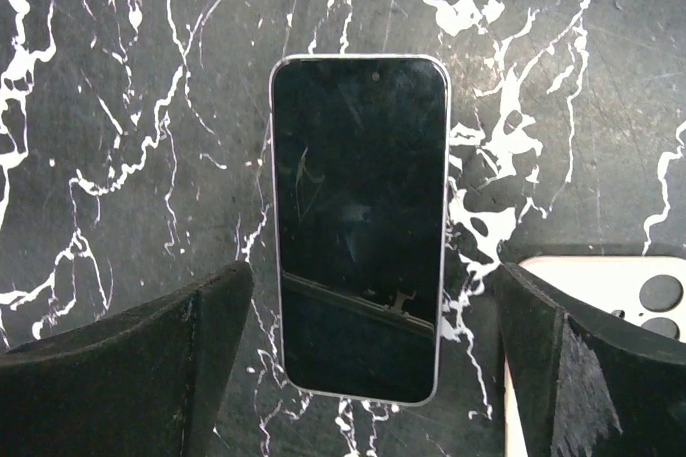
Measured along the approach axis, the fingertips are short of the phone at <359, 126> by 5.7 centimeters.
